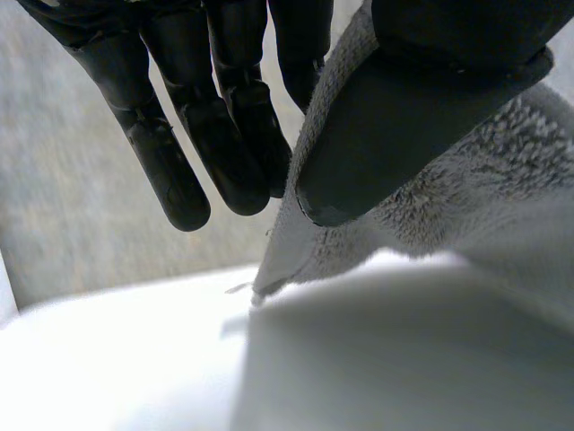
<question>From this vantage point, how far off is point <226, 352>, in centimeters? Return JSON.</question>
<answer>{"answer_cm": 36.8}</answer>
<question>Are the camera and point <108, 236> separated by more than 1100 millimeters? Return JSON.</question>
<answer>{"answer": false}</answer>
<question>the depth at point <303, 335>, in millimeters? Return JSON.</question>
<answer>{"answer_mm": 382}</answer>
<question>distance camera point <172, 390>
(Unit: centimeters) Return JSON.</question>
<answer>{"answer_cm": 31.8}</answer>
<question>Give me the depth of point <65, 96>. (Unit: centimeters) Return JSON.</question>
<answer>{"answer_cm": 51.8}</answer>
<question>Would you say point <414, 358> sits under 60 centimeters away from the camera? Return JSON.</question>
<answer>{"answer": true}</answer>
